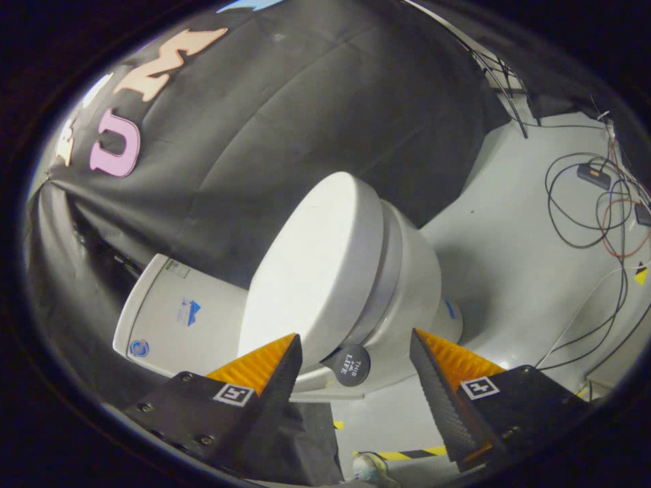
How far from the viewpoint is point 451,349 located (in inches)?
3.88

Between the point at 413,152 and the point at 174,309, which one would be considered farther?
the point at 413,152

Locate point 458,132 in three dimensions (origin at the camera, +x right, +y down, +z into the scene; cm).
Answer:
(39.6, -41.1, 52.1)

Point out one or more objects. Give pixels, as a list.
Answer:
- closed toilet lid (315, 270)

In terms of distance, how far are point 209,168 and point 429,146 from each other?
2.192 feet

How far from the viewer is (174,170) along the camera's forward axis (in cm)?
57.9

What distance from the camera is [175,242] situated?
0.754 meters

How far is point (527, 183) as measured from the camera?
393mm

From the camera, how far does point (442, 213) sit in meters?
0.652

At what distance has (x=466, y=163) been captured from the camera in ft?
1.930

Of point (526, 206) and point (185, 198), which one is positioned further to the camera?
point (185, 198)

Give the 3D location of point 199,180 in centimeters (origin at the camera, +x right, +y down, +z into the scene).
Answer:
(-41.3, -23.4, 60.8)

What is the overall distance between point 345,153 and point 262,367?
24.14 inches

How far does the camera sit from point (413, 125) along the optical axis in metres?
0.513

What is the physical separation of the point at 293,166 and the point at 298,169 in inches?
0.66

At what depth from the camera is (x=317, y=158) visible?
0.591 metres

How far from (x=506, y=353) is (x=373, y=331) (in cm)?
34.3

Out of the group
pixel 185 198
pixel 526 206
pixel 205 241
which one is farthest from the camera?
pixel 205 241
